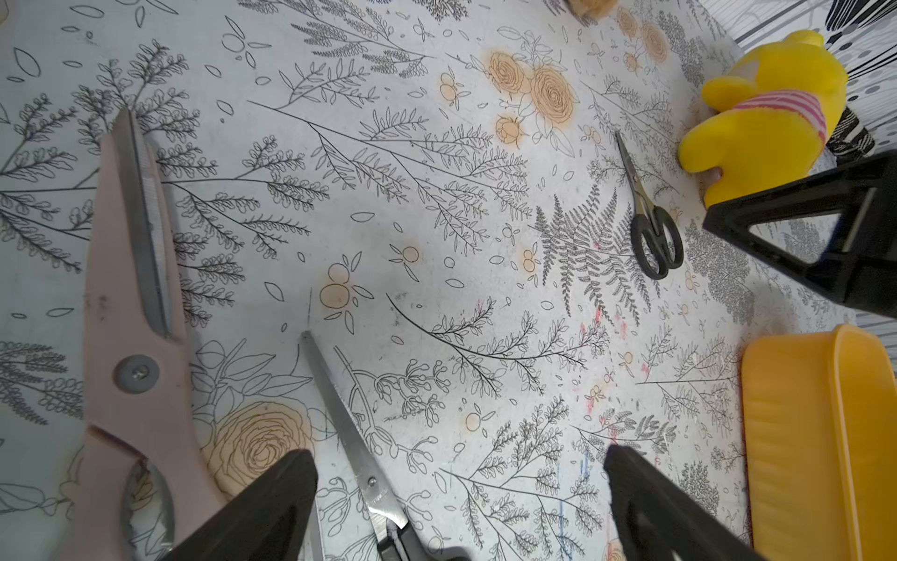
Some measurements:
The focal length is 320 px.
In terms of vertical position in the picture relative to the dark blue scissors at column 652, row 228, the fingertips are further down.
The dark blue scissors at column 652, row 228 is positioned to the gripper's right.
